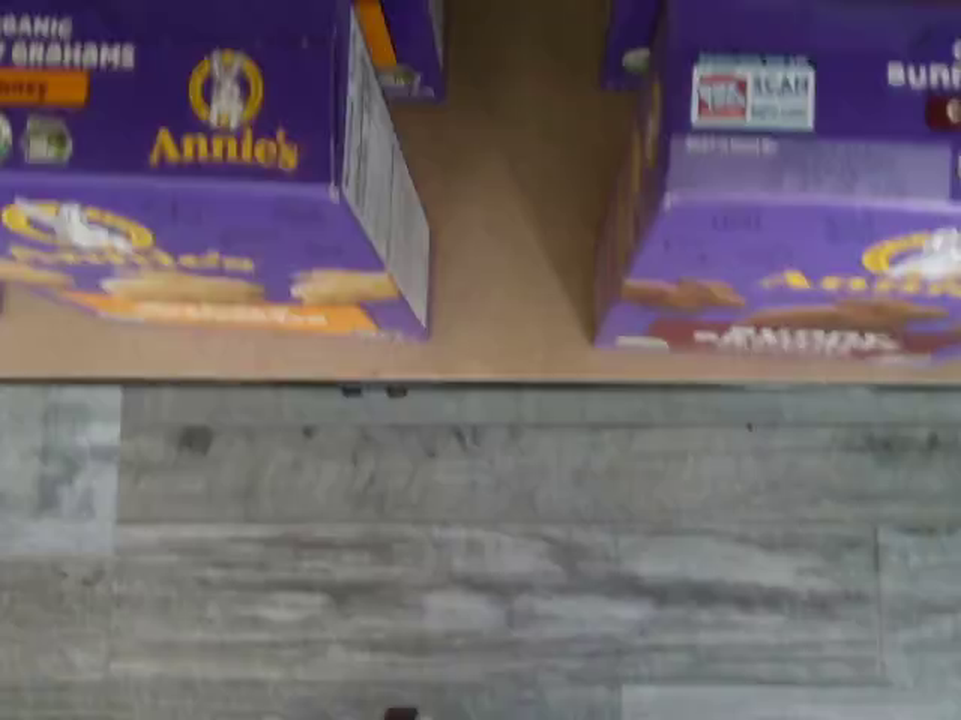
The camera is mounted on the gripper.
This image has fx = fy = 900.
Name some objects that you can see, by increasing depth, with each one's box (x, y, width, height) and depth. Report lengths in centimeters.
purple cracker box: [598, 0, 363, 363]; 18.6 cm
purple cracker box: [0, 0, 429, 339]; 19.2 cm
purple cracker box: [602, 0, 60, 90]; 33.9 cm
purple cracker box: [354, 0, 92, 100]; 34.4 cm

